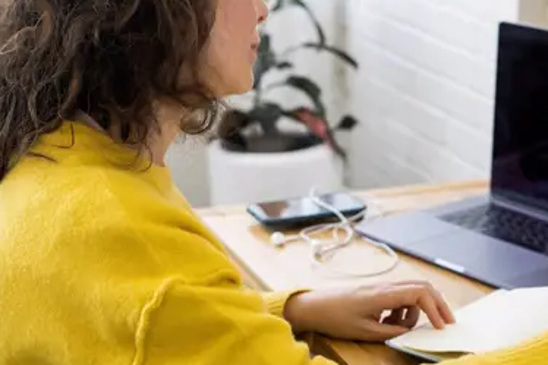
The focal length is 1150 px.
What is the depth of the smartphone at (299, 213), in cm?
161.0
